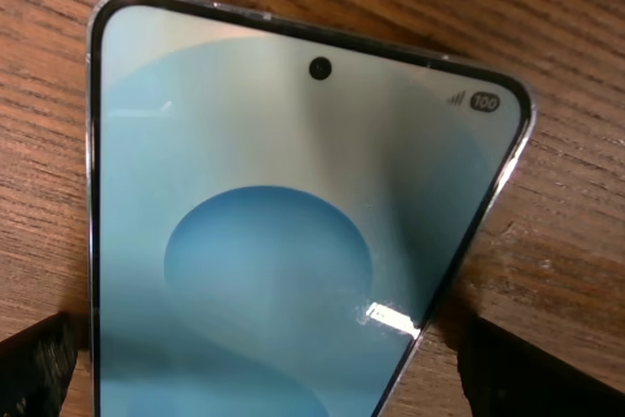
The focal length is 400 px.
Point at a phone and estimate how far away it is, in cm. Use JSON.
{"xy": [303, 147], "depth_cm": 7.2}
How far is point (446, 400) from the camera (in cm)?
10.9
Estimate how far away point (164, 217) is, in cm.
7.9
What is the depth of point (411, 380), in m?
0.10
